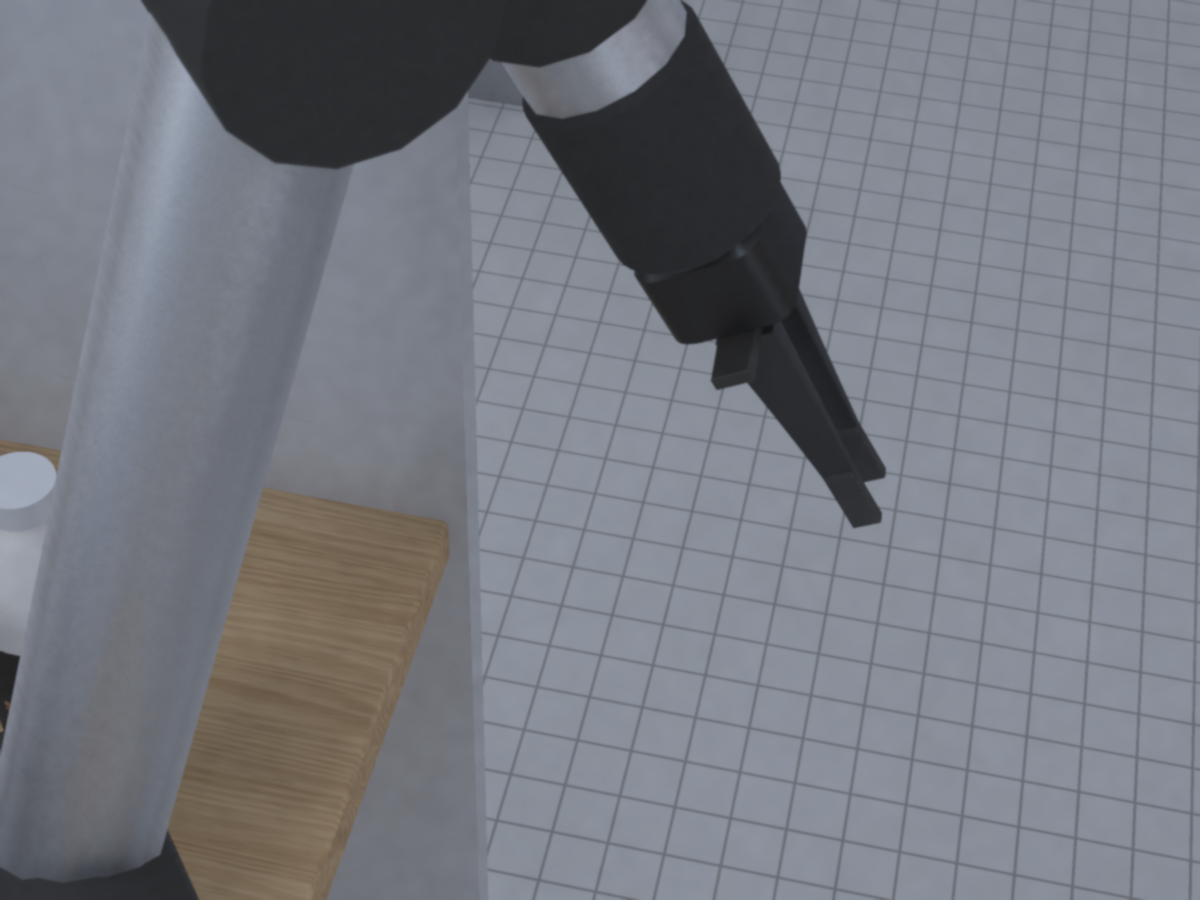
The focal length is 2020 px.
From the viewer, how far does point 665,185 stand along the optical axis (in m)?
0.671

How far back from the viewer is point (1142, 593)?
2.000 meters

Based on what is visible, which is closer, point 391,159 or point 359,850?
point 391,159

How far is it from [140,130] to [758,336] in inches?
10.62

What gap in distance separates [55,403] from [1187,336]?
5.150 feet

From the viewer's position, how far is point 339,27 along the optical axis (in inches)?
18.94

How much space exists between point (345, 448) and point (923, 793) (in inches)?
39.45

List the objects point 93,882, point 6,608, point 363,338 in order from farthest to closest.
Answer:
1. point 363,338
2. point 6,608
3. point 93,882

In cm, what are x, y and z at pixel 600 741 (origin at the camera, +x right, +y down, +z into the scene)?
(0.0, 26.8, 186.0)

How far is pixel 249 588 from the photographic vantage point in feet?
3.158

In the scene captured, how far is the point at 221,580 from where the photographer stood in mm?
617

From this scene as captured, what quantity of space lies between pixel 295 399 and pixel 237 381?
398 mm

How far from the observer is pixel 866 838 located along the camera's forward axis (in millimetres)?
1796

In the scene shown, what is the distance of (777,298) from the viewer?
2.329 feet

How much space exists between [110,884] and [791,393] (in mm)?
299

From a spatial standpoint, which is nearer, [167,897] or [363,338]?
[167,897]

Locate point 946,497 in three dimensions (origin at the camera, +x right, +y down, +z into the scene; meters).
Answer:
(0.357, 0.049, 2.082)

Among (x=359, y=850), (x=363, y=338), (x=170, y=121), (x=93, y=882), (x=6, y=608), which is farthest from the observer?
(x=359, y=850)

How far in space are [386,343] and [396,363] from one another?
0.040ft

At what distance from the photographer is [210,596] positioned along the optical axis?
2.025 feet

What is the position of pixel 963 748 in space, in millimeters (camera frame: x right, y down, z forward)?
(335, 275, 1865)

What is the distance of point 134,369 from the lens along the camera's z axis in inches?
21.91

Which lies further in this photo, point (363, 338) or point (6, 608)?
point (363, 338)
